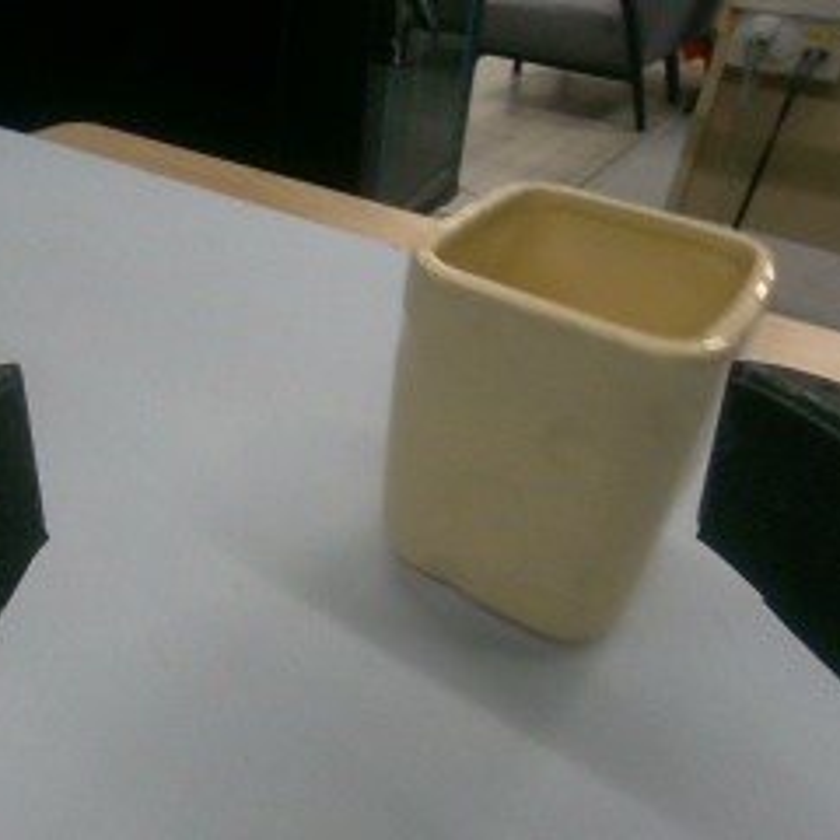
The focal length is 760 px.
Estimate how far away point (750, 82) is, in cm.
128.3
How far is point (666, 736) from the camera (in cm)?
21.2
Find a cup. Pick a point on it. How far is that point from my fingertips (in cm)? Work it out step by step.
Where the fingertips would meet: at (377, 464), depth ≈ 11.2 cm
Cup: at (512, 481), depth ≈ 20.5 cm
Forward = object depth − fingertip depth = 20.5 − 11.2 = 9.3 cm
Right of the fingertips ≈ 4.4 cm
Down from the fingertips ≈ 1.0 cm
Straight-line distance = √(forward² + right² + down²) = √(9.3² + 4.4² + 1.0²) = 10.3 cm
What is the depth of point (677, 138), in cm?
296.2
